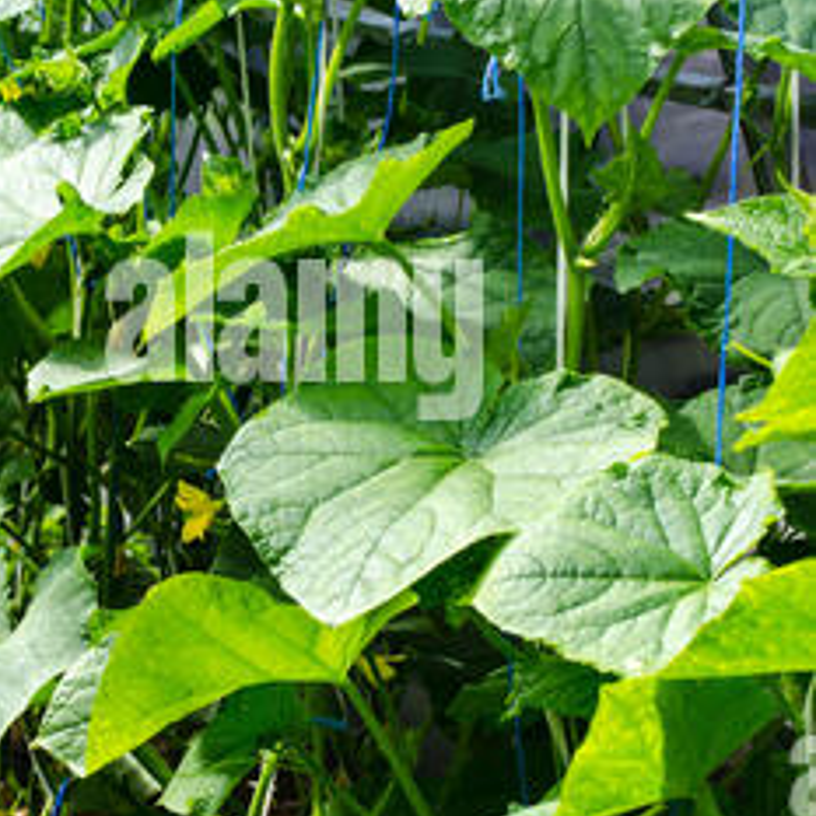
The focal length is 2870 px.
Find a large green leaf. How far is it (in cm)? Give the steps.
Pixel: (415, 478)
Edges: (239, 523), (660, 415)
Span in pixels = √((660 - 239)² + (523 - 415)²) = 435 px
Physical span ≈ 18.0 cm
Depth = focal length · physical span / span in pixels = 2870 · 18.0 / 435 = 118.8 cm
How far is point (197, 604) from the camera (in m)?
1.181
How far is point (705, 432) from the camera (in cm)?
129.1
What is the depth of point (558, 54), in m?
1.151
